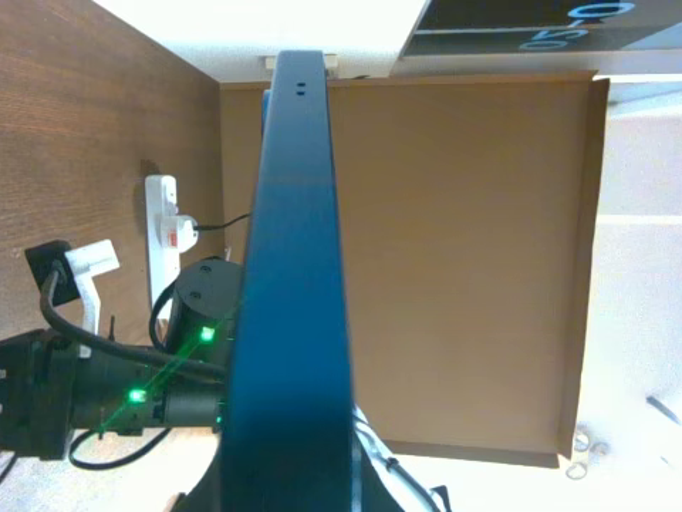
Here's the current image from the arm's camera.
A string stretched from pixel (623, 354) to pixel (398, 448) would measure 3.2 m.
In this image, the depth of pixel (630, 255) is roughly 2.7 m.
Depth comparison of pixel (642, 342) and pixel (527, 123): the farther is pixel (642, 342).
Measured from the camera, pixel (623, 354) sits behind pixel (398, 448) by 2.7 m.
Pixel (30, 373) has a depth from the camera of 0.3 m.
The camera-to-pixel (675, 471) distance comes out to 2.9 m.
